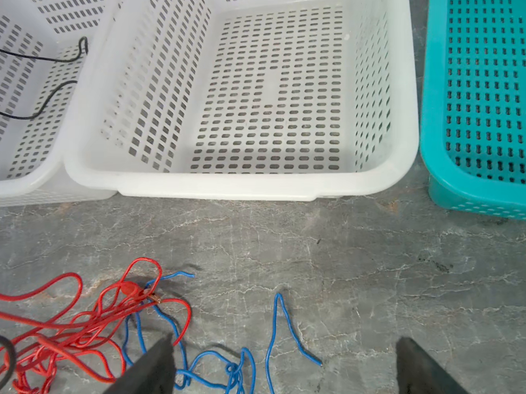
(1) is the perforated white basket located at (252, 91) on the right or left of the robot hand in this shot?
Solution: left
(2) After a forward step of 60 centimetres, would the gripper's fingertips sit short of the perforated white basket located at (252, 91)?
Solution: no
